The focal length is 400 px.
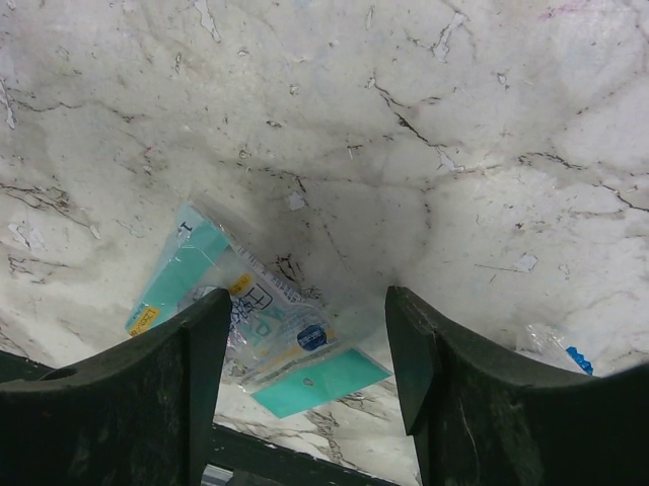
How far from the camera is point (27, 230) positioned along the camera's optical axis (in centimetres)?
15.9

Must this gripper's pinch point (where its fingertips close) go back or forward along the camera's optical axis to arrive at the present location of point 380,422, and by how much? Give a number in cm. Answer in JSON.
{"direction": "forward", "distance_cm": 5.1}

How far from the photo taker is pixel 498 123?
0.11m

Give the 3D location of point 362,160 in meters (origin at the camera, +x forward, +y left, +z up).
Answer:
(0.125, -0.011, 0.026)

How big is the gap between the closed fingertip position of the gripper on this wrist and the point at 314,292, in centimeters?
0.8

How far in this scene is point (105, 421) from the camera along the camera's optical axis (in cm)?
6.2

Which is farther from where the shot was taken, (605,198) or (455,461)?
(605,198)

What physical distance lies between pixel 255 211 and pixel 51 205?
0.08 meters

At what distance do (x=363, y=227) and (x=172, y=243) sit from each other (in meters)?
0.07

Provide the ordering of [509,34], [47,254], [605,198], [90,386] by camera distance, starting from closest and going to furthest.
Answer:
[90,386] → [509,34] → [605,198] → [47,254]

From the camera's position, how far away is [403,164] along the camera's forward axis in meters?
0.12

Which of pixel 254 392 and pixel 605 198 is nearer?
pixel 605 198

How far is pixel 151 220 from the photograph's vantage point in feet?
0.48

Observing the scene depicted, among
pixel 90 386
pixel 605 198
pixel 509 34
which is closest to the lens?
pixel 90 386

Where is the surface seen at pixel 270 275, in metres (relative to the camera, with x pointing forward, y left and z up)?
(0.152, 0.021, -0.012)

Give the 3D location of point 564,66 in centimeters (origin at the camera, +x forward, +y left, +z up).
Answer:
(10.4, -6.2, 4.7)

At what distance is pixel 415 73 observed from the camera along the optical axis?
0.11 m

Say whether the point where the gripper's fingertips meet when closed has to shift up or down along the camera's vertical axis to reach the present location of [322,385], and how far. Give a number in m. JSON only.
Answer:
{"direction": "down", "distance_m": 0.044}

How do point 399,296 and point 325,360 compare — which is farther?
point 325,360

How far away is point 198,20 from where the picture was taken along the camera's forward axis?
0.356ft

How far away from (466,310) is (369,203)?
0.06m

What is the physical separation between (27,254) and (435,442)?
174 mm

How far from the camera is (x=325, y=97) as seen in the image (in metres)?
0.12

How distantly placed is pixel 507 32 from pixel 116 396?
0.12 meters

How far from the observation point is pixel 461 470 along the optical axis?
7.7cm

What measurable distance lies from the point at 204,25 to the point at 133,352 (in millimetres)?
87

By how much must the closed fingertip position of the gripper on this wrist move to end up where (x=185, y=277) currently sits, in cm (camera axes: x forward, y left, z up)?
(0.0, 4.6, 0.6)
